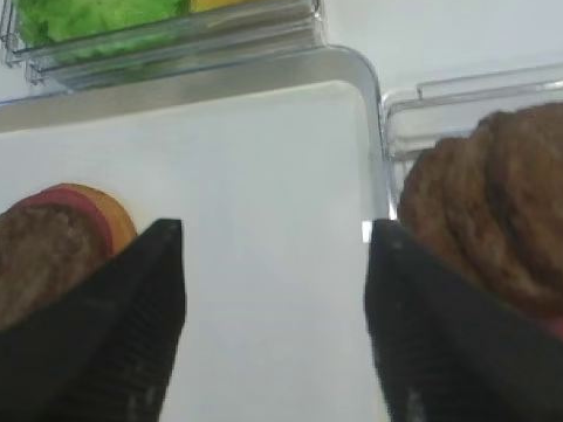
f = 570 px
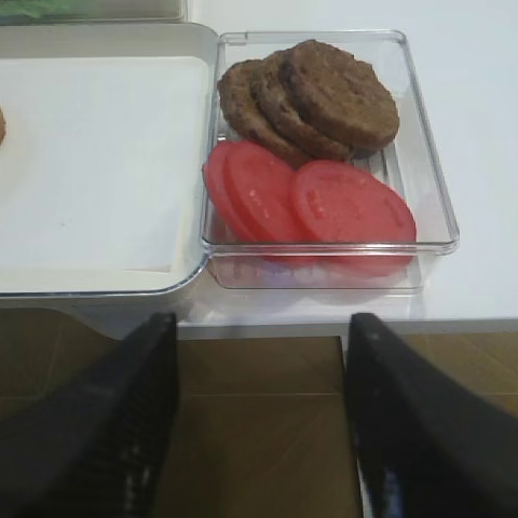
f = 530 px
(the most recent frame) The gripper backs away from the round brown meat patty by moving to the left.
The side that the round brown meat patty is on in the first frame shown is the left.
